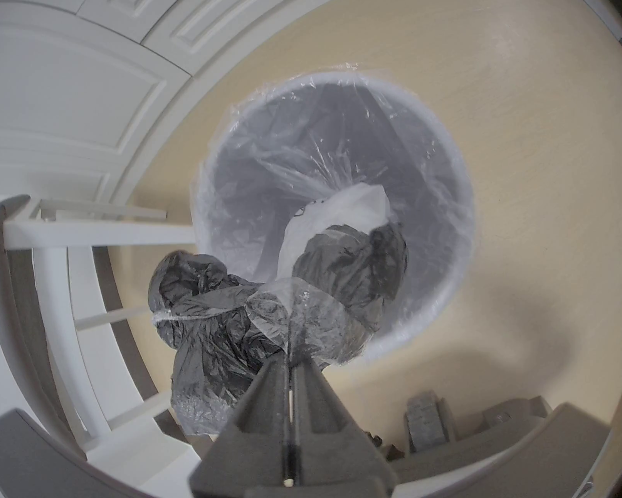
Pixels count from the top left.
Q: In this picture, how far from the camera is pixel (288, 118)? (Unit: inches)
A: 6.5 in
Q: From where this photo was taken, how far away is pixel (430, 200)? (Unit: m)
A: 0.143 m
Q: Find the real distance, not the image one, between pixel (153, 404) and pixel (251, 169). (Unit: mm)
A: 447 mm
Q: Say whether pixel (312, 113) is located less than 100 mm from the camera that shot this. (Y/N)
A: N
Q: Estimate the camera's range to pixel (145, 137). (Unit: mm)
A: 476 mm
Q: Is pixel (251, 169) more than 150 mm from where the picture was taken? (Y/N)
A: Y
